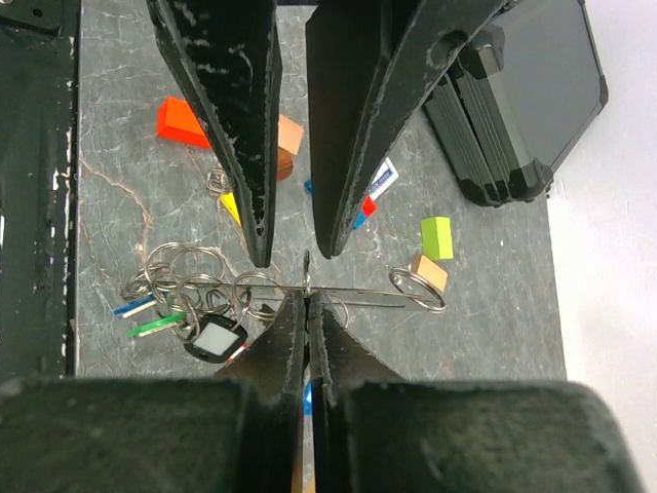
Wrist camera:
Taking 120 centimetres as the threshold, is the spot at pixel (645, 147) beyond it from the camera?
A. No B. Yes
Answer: A
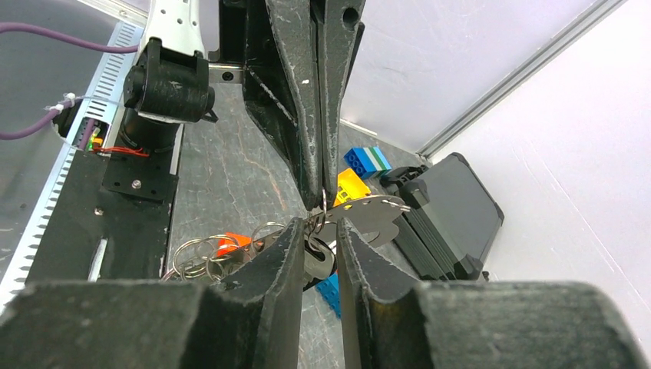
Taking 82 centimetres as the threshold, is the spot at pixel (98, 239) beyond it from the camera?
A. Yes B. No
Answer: B
